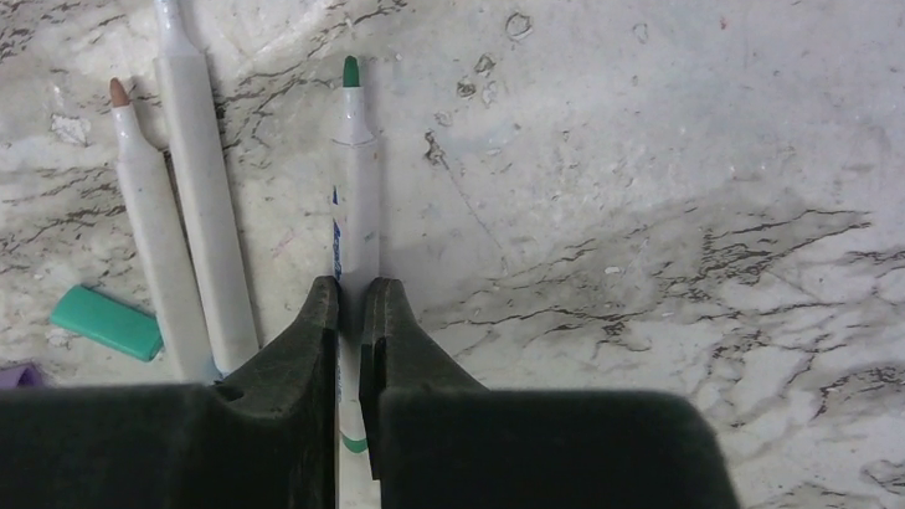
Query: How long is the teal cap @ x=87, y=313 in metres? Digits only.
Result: 0.031
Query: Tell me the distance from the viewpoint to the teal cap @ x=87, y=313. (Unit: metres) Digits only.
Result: 0.156
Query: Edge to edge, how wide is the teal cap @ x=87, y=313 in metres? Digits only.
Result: 0.012
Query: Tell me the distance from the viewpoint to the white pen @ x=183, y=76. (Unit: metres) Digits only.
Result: 0.132
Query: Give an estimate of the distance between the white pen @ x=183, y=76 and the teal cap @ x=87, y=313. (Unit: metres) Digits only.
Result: 0.077
